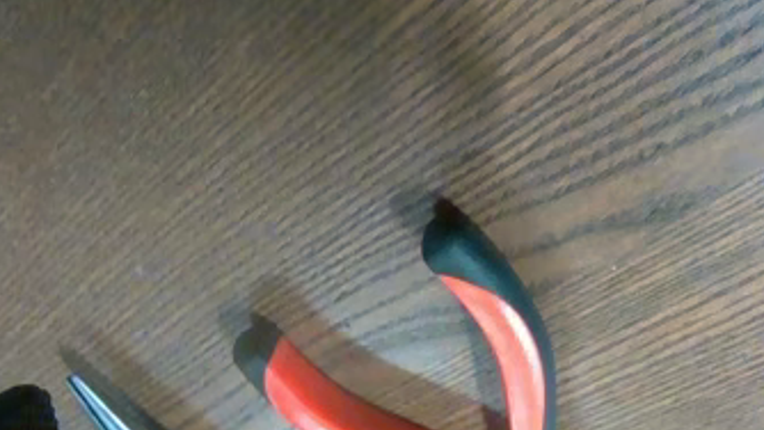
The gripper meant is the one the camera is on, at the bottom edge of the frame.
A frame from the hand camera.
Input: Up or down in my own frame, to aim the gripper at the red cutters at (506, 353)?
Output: down
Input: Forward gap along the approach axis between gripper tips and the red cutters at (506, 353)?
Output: 5.5 centimeters
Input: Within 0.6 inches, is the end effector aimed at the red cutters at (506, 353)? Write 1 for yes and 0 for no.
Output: 0
